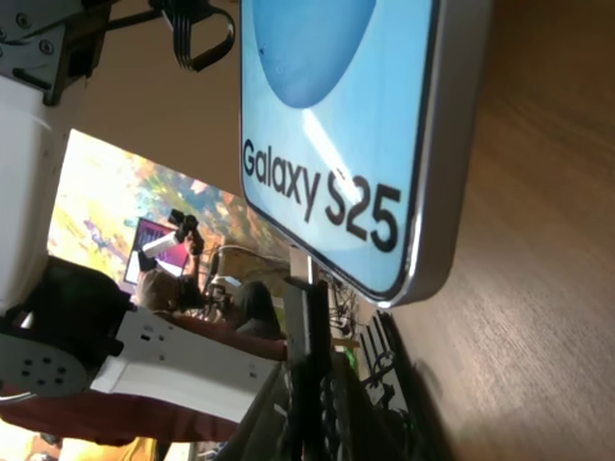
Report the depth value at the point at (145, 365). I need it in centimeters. about 34.6 centimeters
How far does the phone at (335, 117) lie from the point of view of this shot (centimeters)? about 6.1 centimeters
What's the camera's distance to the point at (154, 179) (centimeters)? about 248.3 centimeters
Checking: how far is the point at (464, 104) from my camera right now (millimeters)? about 47 millimeters
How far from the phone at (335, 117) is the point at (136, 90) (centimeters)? about 80.2 centimeters
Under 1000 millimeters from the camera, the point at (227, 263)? nope
